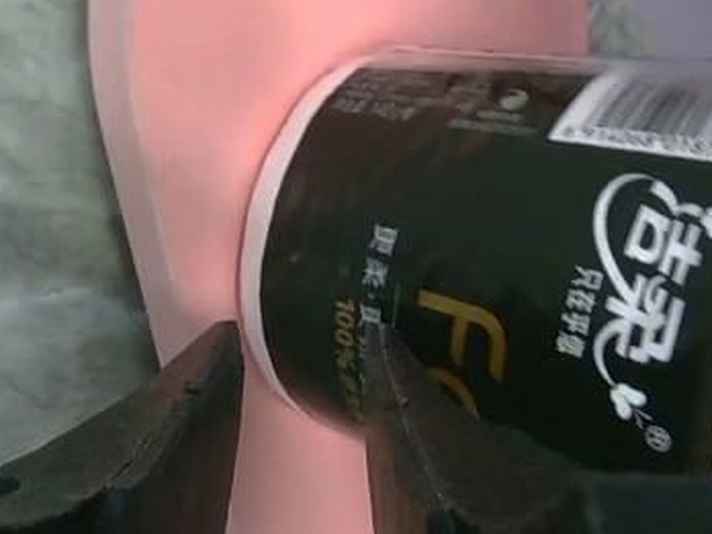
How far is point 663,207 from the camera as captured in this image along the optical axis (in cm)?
12.2

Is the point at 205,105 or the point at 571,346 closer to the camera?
the point at 571,346

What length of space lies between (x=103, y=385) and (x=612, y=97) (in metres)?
0.13

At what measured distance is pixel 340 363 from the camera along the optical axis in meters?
0.16

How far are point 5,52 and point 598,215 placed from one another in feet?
0.40

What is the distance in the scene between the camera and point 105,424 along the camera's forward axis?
0.09 meters

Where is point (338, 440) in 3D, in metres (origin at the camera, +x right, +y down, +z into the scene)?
(-0.005, 0.047, 0.222)

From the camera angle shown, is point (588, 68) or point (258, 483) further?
point (258, 483)

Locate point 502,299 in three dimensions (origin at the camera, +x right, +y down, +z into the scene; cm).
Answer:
(2.4, 0.5, 13.4)

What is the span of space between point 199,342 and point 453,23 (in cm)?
13.1

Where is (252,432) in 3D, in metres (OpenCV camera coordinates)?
(-0.025, 0.041, 0.198)

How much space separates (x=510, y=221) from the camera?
0.14 m

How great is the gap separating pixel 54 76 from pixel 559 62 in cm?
10.6

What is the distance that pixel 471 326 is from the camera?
0.14 meters

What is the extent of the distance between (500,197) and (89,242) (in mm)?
99

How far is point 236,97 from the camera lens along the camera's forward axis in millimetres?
172

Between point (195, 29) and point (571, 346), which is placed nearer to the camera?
point (571, 346)

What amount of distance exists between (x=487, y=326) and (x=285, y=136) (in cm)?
7.0

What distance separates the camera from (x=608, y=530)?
3.3 centimetres

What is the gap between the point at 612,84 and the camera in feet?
0.47

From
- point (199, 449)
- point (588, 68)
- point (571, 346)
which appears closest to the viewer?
point (199, 449)

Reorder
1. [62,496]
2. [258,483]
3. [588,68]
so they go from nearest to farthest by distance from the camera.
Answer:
[62,496]
[588,68]
[258,483]

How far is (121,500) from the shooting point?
2.74 inches
